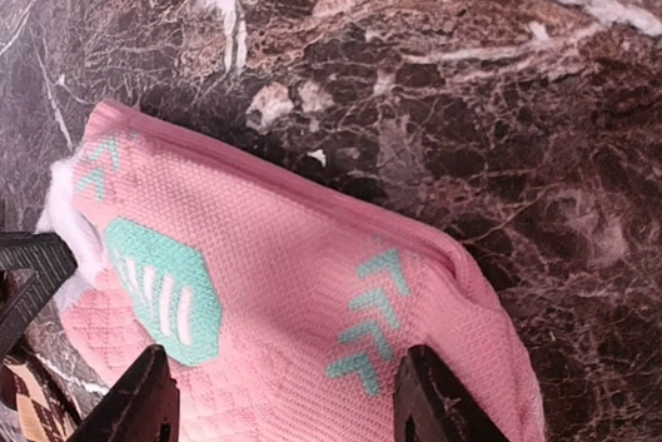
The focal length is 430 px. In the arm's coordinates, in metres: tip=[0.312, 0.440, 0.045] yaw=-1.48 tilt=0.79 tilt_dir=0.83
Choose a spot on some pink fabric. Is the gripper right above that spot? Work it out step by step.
Pink fabric: pixel (288, 415)
Where the gripper would land: (336, 348)
Gap right in the picture ≈ -0.012 m
Gap up in the picture ≈ -0.020 m
Picture right, in the arm's axes = (cos(yaw), sin(yaw)) = (cos(-1.48), sin(-1.48)) = (0.091, -0.996)
Picture up, in the arm's axes = (-sin(yaw), cos(yaw)) = (0.996, 0.091)
Move = gap right * picture right + gap up * picture up = -0.012 * (0.091, -0.996) + (-0.020) * (0.996, 0.091) = (-0.021, 0.010) m
Goal = tip + move = (0.312, 0.440) + (-0.021, 0.010) = (0.291, 0.450) m
Distance to move = sqrt((-0.021)^2 + 0.010^2) = 0.023 m
Lined up (within 0.02 m)? 0.023 >= 0.02, so no
